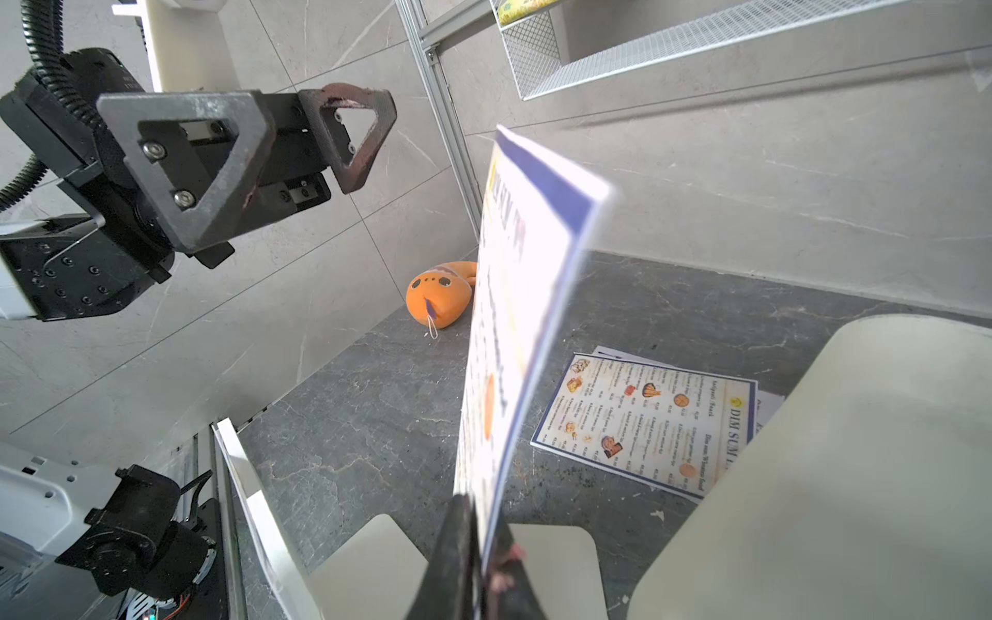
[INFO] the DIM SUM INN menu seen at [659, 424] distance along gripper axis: 0.22 meters
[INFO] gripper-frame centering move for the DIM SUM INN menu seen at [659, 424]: right by 0.19 meters and down by 0.18 meters
